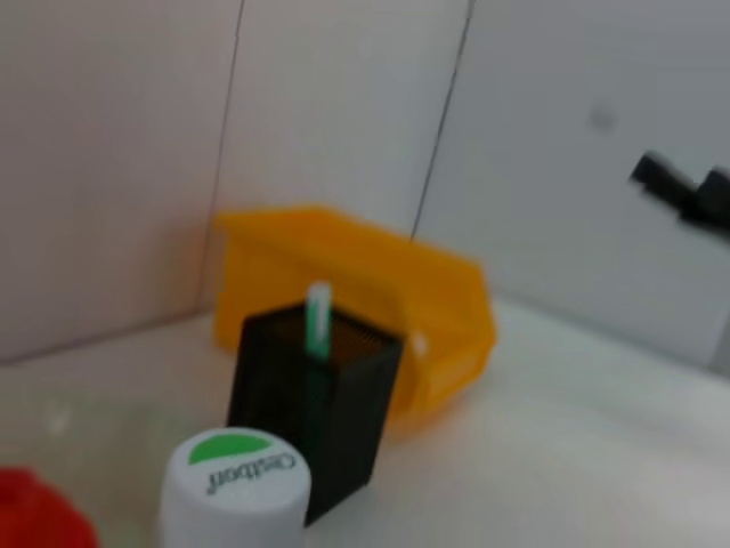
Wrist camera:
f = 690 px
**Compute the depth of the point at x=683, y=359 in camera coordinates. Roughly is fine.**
The camera is 32 in from the point at x=683, y=359.

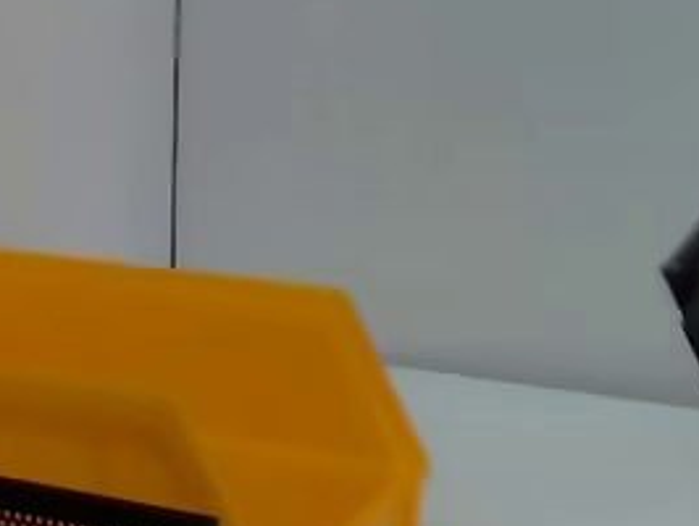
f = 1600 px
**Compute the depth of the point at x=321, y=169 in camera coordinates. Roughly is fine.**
The camera is 36 in from the point at x=321, y=169.

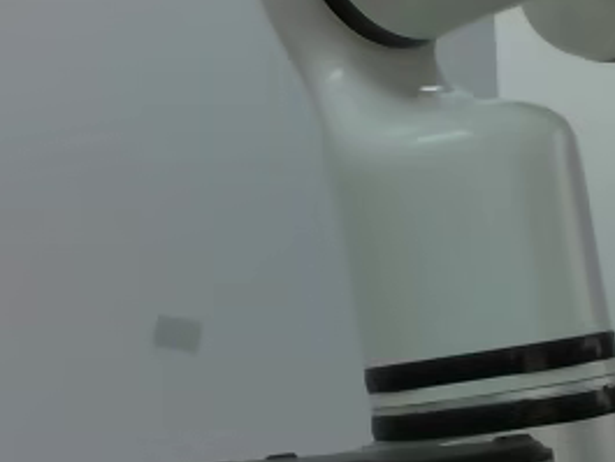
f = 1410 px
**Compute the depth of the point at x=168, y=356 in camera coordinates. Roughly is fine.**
The camera is 35 in from the point at x=168, y=356.

